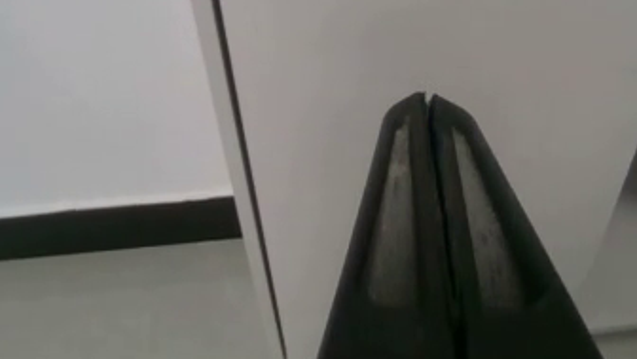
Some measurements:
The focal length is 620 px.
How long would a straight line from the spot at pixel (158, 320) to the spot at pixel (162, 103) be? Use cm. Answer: Just about 24.2cm.
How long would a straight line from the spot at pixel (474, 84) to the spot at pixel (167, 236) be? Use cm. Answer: Just about 54.2cm.
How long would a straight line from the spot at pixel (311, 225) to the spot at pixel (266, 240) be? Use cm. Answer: Just about 2.8cm.
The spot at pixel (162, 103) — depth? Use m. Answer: Close to 0.650m.
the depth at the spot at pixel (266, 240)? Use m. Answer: Its depth is about 0.373m.
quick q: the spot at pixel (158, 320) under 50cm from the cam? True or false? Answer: false
